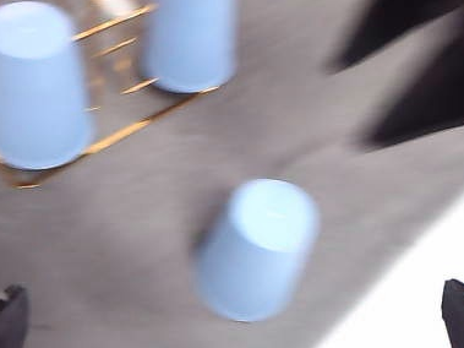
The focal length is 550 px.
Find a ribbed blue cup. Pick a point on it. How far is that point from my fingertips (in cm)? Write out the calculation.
Where the fingertips would meet: pixel (241, 298), depth ~ 12.3 cm
Ribbed blue cup: pixel (36, 96), depth ~ 38.7 cm
Ahead = object depth - fingertip depth = 38.7 - 12.3 = 26.4 cm
Right of the fingertips ~ -14.0 cm
Down from the fingertips ~ -7.7 cm
Total distance = sqrt(ahead**2 + right**2 + down**2) = sqrt(26.4**2 + (-14.0)**2 + (-7.7)**2) = 30.9 cm
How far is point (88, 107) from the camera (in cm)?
53.8
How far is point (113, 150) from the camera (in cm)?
51.7
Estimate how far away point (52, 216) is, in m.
0.470
